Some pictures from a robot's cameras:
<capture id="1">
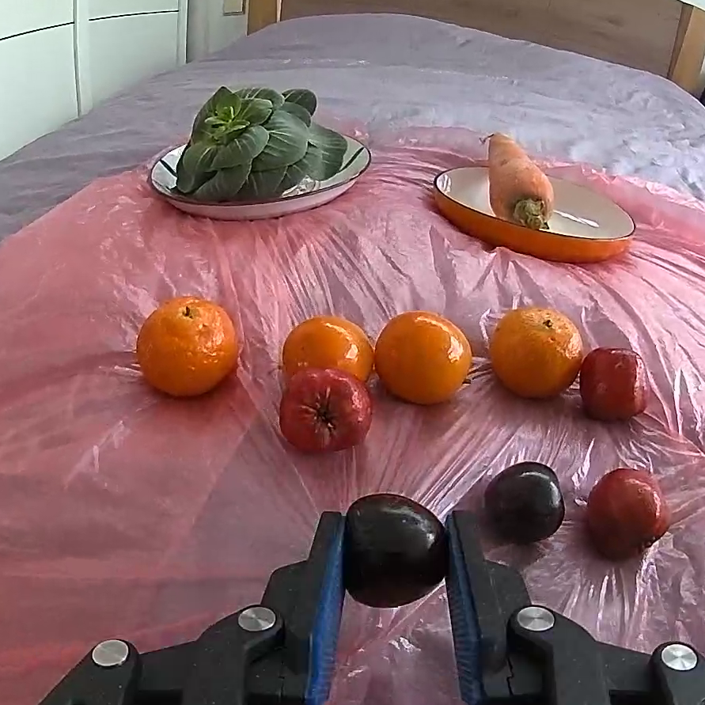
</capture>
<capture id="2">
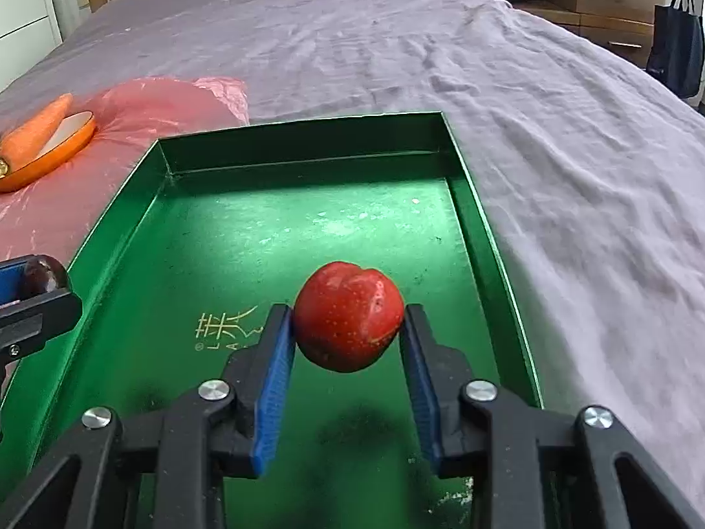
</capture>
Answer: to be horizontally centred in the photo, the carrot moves right.
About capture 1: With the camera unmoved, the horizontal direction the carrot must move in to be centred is left.
